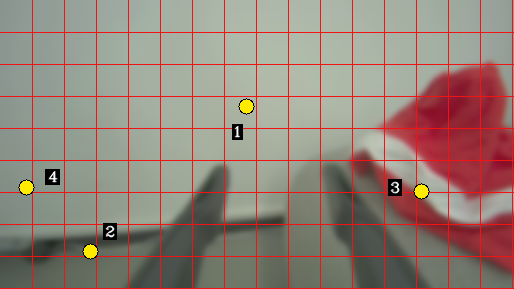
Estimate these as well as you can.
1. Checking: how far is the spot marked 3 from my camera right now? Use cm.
20.4
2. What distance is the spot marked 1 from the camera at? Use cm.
49.1
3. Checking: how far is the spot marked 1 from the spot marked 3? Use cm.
35.3
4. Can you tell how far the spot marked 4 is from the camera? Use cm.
58.5
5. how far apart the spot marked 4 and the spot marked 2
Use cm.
22.7
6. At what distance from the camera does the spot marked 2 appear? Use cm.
65.2
